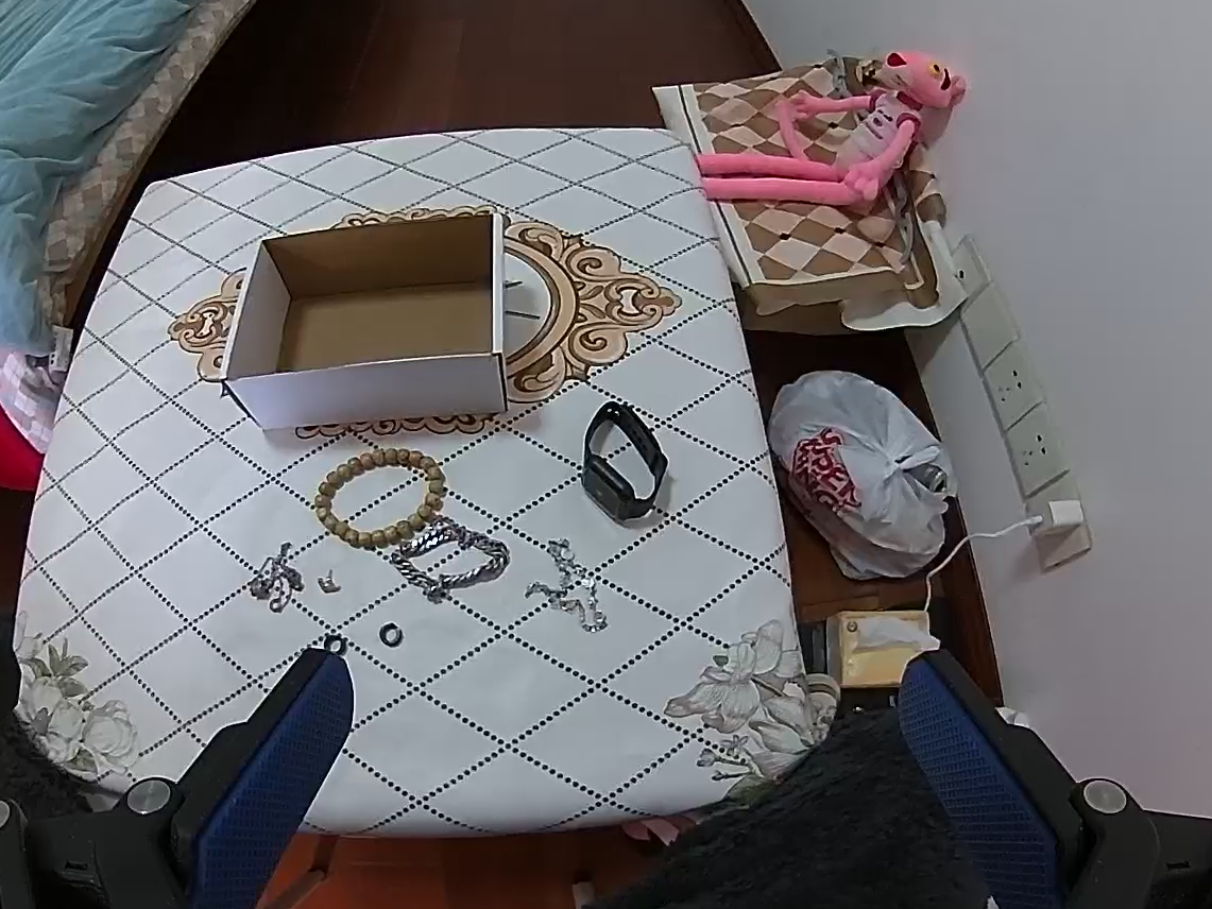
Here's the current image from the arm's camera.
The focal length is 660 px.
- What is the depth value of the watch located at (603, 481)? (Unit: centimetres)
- ~39.8 centimetres
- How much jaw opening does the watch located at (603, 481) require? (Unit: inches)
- ~2.2 inches
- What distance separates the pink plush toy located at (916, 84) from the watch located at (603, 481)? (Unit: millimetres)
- ~727 millimetres
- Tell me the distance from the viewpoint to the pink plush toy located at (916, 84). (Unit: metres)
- ~0.705 metres
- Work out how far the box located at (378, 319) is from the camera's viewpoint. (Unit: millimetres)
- ~454 millimetres
